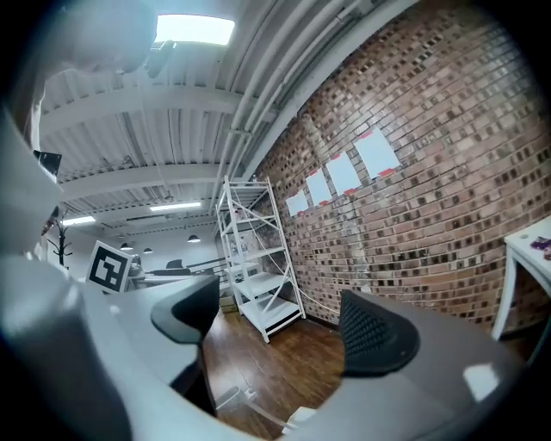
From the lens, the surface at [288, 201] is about 60.1 inches away.
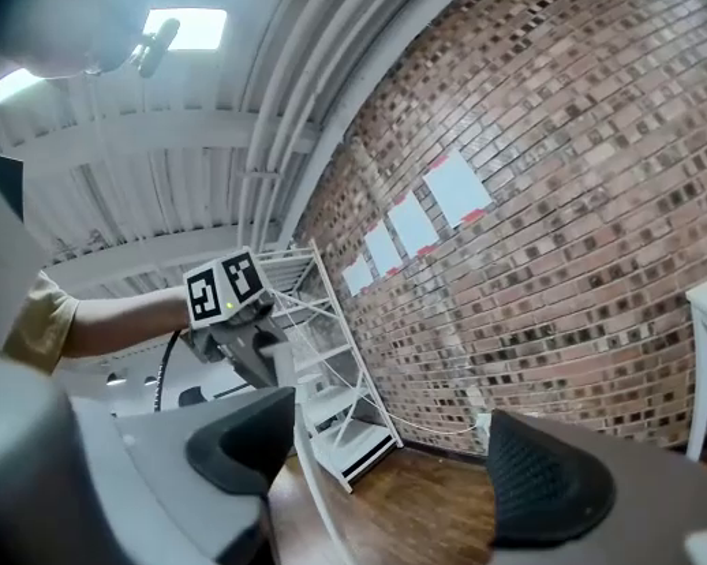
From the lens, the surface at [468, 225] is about 30.5 inches away.
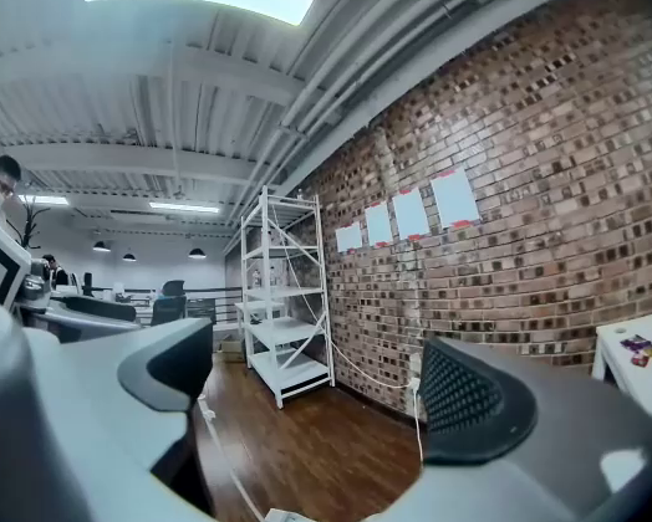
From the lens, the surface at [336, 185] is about 67.4 inches away.
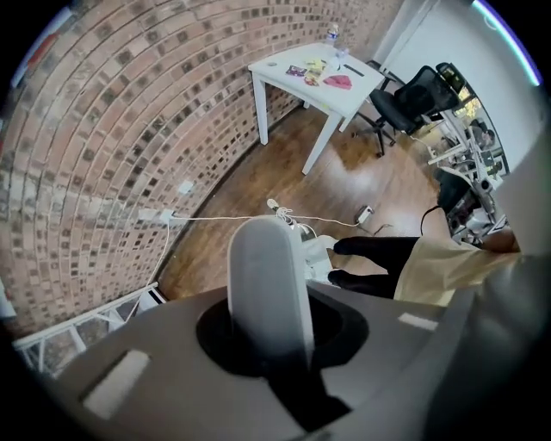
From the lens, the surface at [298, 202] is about 46.0 inches away.
